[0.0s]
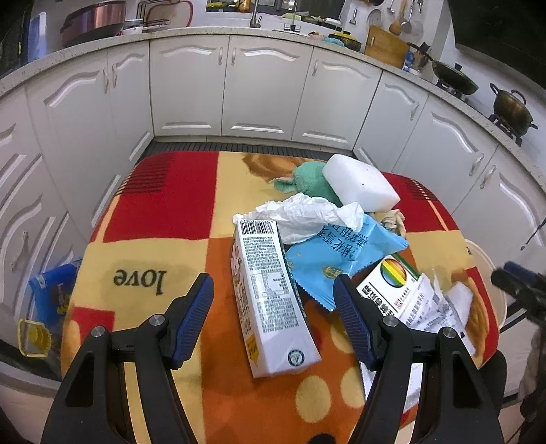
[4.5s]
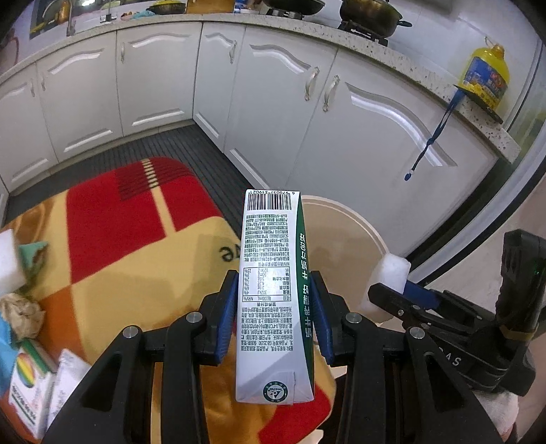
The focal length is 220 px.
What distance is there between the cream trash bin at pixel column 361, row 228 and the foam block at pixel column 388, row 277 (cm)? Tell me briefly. ~24.4 cm
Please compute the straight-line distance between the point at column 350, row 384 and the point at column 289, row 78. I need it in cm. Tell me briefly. About 70.2 cm apart.
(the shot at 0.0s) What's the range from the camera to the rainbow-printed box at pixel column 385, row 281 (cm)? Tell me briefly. Around 18.0 cm.
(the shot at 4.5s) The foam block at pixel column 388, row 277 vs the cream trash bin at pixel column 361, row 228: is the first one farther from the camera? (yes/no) no
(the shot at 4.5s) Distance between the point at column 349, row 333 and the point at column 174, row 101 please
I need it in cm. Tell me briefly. Approximately 139.4 cm.
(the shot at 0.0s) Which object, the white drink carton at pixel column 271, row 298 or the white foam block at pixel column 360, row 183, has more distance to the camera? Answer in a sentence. I think the white foam block.
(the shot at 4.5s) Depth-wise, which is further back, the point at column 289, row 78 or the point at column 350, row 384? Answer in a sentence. The point at column 289, row 78, it's more distant.
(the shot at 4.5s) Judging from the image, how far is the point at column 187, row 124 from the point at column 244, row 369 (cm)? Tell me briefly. Roughly 146.9 cm in a straight line.
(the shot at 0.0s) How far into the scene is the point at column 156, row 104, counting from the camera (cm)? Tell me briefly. Roughly 104.1 cm.
